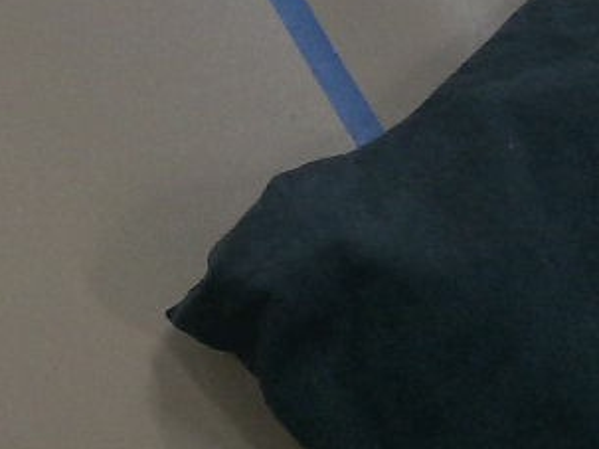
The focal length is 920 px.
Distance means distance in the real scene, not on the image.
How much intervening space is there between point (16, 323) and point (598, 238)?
0.163 meters

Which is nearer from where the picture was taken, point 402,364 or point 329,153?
point 402,364

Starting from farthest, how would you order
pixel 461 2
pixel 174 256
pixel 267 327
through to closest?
pixel 461 2, pixel 174 256, pixel 267 327

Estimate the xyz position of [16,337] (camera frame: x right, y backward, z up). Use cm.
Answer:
(-7.7, -24.6, -3.1)

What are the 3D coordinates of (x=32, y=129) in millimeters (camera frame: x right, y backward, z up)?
(-79, -270, 28)

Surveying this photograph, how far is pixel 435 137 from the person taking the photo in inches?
10.33

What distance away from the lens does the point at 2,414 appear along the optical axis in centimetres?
23.9

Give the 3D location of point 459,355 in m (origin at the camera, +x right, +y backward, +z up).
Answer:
(0.041, -0.239, -0.034)

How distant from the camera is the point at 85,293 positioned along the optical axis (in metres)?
0.253

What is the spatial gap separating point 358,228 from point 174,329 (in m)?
0.058

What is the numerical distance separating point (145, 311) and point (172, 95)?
0.068 m

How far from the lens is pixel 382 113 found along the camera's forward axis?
0.283m

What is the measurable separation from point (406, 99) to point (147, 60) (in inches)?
3.18

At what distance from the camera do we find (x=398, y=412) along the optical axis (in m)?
0.235

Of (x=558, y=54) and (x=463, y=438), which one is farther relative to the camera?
(x=558, y=54)

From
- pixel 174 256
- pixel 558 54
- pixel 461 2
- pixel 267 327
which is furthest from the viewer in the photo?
pixel 461 2

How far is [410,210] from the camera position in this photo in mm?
248

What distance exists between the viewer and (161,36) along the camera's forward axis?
0.285 meters

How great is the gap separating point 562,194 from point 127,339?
0.127 metres

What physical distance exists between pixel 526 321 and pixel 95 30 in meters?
0.155

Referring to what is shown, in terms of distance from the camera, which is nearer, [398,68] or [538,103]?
[538,103]

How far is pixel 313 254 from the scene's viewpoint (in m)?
0.236

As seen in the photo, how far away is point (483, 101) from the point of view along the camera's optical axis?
26.6cm
